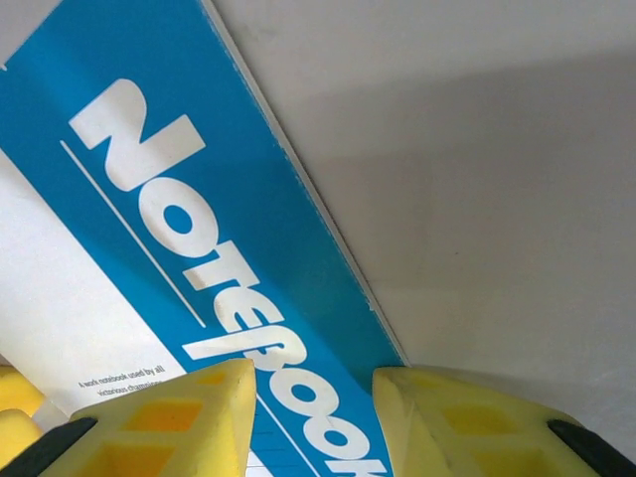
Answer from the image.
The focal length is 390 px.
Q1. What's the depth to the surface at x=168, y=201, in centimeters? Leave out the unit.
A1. 7.9

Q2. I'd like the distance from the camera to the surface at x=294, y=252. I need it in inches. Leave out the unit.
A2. 3.0

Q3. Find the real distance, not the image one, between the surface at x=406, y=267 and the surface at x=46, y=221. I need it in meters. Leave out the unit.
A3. 0.085

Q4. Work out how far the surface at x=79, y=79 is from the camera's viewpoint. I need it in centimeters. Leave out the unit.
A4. 7.0

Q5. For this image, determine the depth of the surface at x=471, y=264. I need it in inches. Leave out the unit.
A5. 2.6

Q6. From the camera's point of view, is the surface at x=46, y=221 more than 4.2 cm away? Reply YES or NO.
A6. YES.

